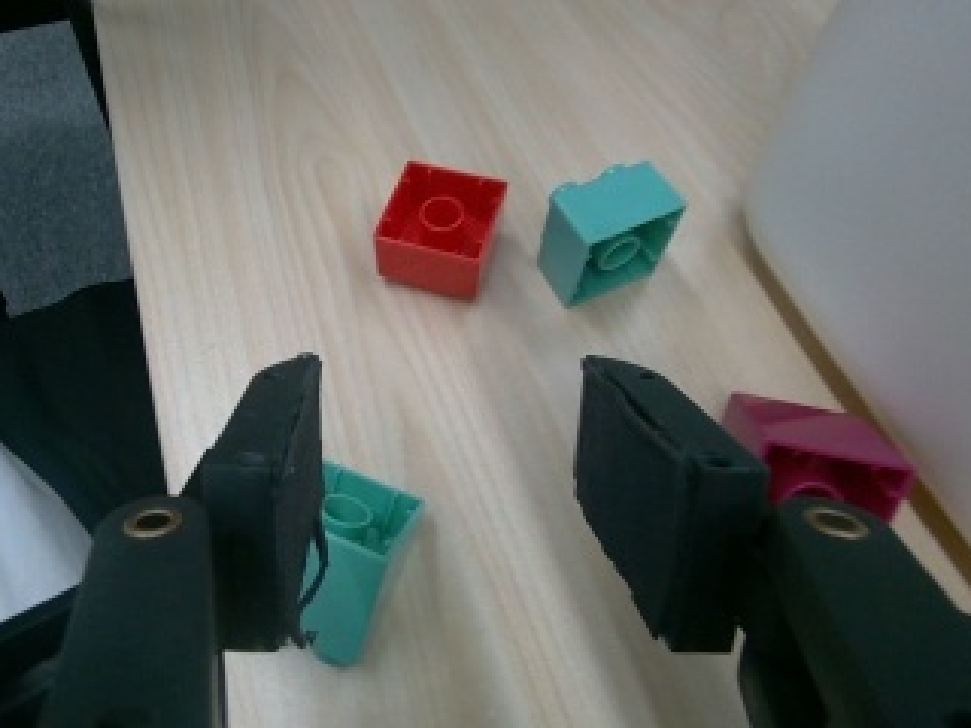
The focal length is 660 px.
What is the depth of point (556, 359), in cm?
19.2
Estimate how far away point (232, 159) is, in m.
0.236
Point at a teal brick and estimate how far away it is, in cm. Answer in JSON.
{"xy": [359, 559], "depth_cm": 13.8}
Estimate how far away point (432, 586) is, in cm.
16.3
